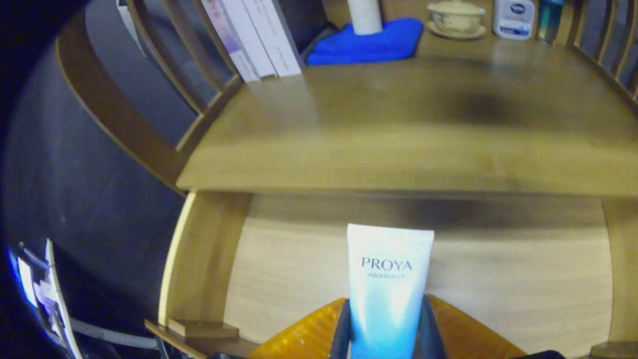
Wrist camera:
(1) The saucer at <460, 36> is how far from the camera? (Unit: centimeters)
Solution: Roughly 26.6 centimeters.
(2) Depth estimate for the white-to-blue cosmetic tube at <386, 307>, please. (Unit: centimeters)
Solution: Roughly 11.4 centimeters.
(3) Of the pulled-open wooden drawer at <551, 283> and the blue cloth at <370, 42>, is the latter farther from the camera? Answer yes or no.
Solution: Yes.
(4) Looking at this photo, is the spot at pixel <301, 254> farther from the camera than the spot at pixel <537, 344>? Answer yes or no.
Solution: Yes.
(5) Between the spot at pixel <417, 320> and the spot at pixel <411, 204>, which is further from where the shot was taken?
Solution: The spot at pixel <411, 204>.
